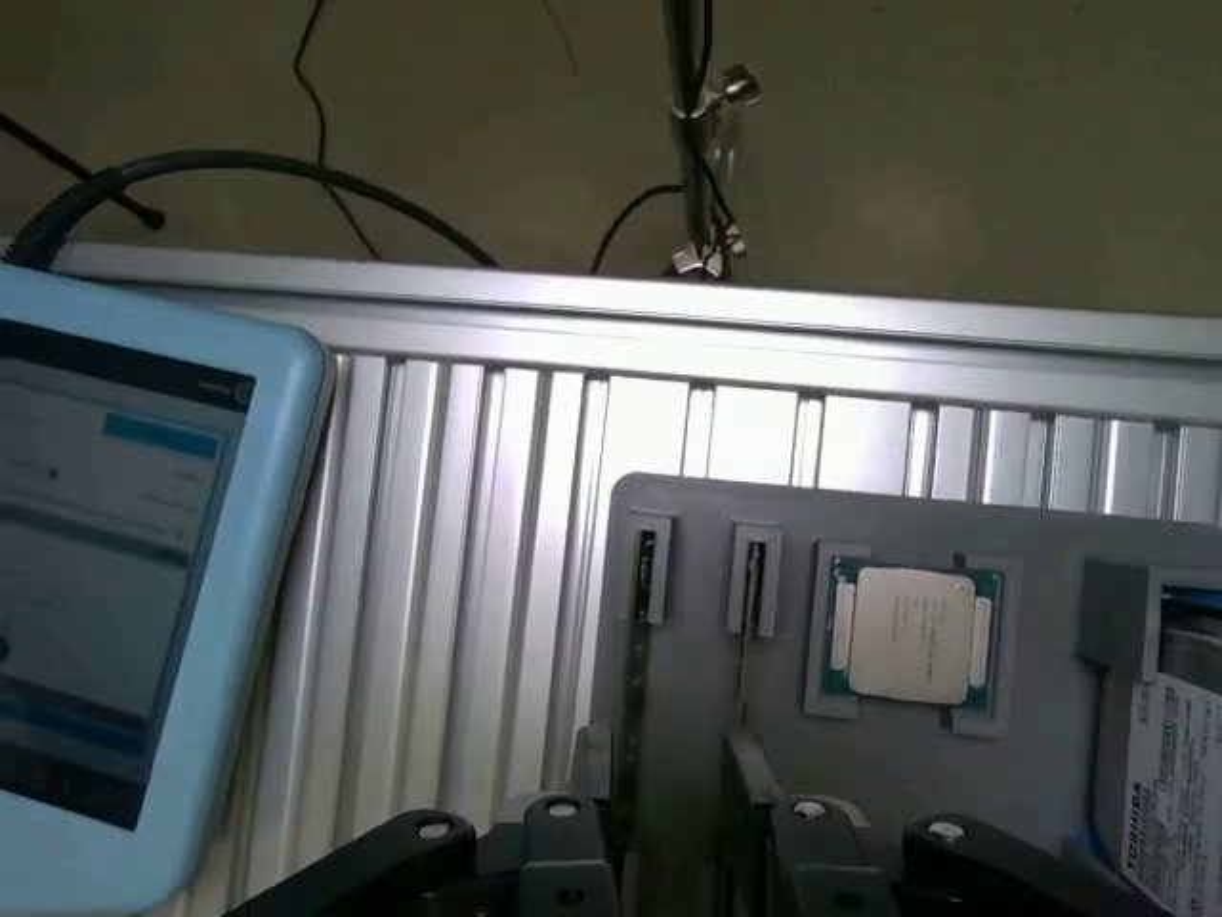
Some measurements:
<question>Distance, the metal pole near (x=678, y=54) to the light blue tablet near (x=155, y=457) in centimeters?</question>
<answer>31.6 cm</answer>
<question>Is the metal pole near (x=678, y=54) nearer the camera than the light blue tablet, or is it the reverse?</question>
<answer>The light blue tablet</answer>
